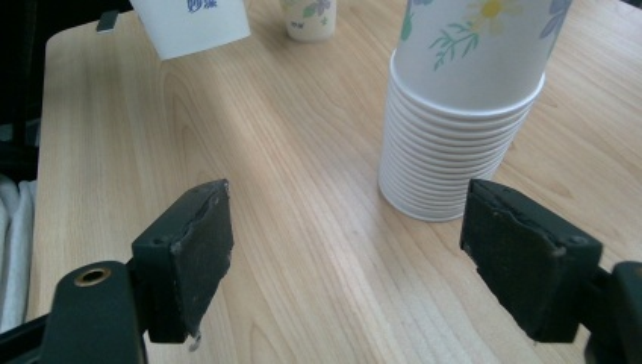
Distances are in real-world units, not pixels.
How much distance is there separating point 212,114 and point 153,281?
25.3 centimetres

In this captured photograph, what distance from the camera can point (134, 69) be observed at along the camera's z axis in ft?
1.143

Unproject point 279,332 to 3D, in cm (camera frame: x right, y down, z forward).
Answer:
(-2.2, 8.5, 18.5)

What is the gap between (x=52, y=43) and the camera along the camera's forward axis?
15.53 inches

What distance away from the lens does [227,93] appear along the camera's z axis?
1.026 feet

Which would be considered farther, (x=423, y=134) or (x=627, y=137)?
(x=627, y=137)

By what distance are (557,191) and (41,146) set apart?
1.371ft

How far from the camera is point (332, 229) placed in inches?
8.67

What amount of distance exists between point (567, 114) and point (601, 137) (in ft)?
0.098

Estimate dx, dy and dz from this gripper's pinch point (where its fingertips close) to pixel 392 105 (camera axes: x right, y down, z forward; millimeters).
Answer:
(29, -49, 59)

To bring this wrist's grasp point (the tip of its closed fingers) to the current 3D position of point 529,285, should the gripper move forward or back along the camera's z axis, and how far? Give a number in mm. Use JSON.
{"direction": "back", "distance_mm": 41}

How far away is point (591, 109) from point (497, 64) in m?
0.206

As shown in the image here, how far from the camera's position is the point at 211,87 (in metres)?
0.320

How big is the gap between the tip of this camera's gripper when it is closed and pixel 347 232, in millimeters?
109

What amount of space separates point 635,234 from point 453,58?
180 millimetres

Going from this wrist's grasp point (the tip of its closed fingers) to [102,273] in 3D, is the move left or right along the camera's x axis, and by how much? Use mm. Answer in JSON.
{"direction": "left", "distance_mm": 53}

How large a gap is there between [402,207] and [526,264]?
0.484 ft

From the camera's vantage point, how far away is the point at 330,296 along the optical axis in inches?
7.66

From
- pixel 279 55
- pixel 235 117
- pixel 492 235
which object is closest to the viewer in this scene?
pixel 492 235

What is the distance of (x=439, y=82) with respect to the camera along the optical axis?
138mm

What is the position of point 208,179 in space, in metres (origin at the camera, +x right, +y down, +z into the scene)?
(-0.086, -0.002, 0.253)

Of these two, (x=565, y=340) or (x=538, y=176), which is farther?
(x=538, y=176)

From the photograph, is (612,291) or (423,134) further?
(423,134)

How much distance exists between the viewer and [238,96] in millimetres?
308

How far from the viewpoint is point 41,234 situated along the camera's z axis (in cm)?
23.6

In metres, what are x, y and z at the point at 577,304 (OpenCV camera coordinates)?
(0.053, 0.025, 0.067)

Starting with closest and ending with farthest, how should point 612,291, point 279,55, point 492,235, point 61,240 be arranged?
1. point 612,291
2. point 492,235
3. point 61,240
4. point 279,55
